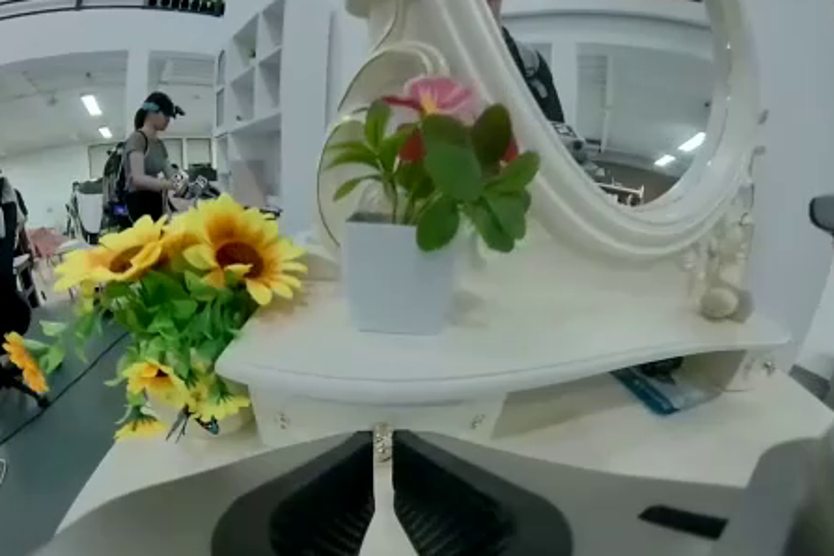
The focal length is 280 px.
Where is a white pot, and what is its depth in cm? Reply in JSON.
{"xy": [402, 273], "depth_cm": 15.2}
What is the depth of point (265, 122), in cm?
132.6
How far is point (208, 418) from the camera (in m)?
0.139
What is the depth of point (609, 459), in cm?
17.7
